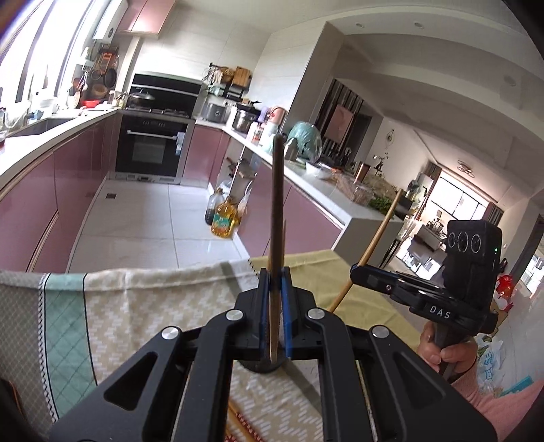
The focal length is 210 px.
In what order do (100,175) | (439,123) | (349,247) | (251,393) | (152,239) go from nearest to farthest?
(251,393), (349,247), (152,239), (100,175), (439,123)

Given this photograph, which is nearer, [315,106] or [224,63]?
[315,106]

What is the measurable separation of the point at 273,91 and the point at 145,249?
1.886 m

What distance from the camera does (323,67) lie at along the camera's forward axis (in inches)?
59.91

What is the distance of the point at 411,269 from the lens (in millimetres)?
3512

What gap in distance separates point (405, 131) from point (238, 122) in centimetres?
448.9

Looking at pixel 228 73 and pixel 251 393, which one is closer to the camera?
pixel 251 393

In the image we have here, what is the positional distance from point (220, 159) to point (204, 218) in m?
0.716

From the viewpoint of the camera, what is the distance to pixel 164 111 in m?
1.817

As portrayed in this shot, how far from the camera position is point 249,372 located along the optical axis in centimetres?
24.3

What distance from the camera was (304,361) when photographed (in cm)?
28.5

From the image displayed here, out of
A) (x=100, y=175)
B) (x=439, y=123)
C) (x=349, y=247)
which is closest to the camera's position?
(x=349, y=247)

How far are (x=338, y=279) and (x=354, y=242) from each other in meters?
0.404

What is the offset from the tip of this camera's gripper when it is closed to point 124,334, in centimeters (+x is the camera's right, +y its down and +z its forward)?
(-20.9, 12.7, 7.6)

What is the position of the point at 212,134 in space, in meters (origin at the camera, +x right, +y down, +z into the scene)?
(-0.663, -0.939, 2.099)

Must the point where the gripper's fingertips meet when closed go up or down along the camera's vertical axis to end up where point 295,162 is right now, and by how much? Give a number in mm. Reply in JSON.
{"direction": "up", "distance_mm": 420}

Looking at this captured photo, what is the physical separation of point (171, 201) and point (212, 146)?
77.9cm

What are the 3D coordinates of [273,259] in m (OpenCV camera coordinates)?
(0.000, 0.021, 0.110)

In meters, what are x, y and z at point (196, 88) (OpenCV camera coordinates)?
(-0.931, -1.596, 2.039)

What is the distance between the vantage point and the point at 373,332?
6.4 cm

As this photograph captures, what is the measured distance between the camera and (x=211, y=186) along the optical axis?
2.333 m

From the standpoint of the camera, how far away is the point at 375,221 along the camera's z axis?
34.49 inches

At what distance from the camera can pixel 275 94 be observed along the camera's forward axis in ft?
6.052

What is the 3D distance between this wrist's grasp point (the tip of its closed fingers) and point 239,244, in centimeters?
155.2

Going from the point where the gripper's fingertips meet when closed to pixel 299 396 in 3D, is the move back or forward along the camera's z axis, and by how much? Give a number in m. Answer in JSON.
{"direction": "forward", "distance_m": 0.094}

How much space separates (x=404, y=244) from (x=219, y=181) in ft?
12.923

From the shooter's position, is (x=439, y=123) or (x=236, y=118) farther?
(x=439, y=123)
